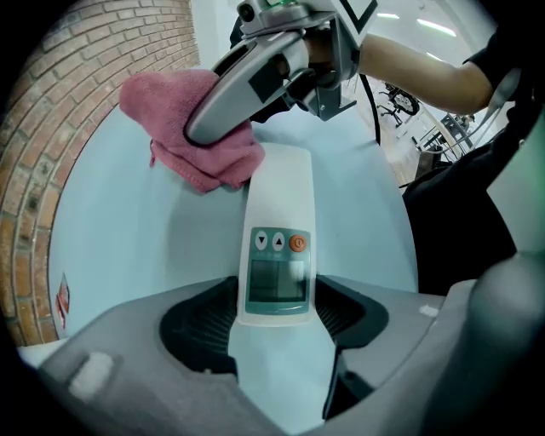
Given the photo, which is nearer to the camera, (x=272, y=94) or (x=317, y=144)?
(x=272, y=94)

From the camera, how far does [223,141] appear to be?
0.307 ft

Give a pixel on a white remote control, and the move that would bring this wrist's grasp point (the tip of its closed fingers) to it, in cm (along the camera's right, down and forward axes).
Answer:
[278,238], offset (-0.6, -3.6, -1.8)

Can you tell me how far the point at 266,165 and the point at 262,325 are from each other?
126mm

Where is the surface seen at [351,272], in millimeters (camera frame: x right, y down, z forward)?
(72, 56, 107)

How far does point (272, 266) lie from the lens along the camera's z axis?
8.5 centimetres

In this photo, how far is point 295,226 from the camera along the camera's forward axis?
96 mm

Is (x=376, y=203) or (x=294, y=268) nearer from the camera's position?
(x=294, y=268)

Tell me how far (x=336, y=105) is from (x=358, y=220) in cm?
13.0

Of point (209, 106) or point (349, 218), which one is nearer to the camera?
point (209, 106)

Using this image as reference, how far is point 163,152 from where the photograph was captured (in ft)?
0.244

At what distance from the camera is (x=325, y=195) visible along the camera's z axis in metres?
0.129

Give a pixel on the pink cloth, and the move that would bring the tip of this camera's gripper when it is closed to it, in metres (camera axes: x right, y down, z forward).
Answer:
(183, 145), offset (-0.073, -0.103, -0.036)

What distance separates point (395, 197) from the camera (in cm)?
14.3

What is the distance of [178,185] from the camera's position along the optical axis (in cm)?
11.5

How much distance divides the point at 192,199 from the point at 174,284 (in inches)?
3.17

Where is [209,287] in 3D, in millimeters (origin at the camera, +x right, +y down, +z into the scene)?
(-38, 42, 64)

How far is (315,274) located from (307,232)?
0.106ft

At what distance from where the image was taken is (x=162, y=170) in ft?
0.388
